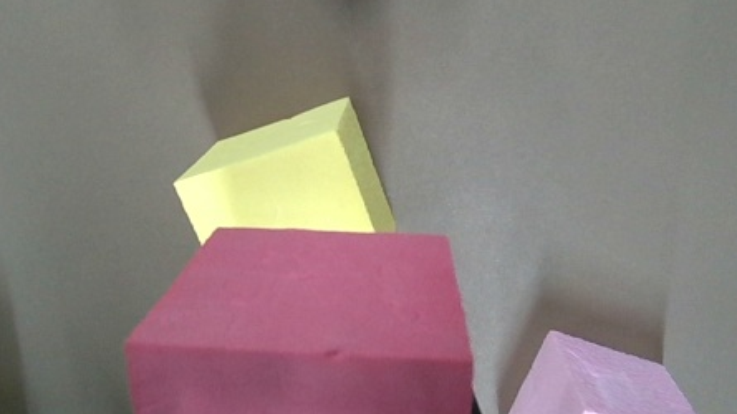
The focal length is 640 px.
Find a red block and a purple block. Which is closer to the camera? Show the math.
Red block: at (300, 365), depth: about 11.0 cm
Purple block: at (602, 409), depth: about 25.3 cm
Depths: 11.0 < 25.3
Closer: red block
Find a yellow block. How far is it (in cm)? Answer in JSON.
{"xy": [300, 171], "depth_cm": 22.3}
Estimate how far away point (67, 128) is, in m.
0.284
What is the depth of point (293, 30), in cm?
26.7
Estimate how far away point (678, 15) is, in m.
0.257
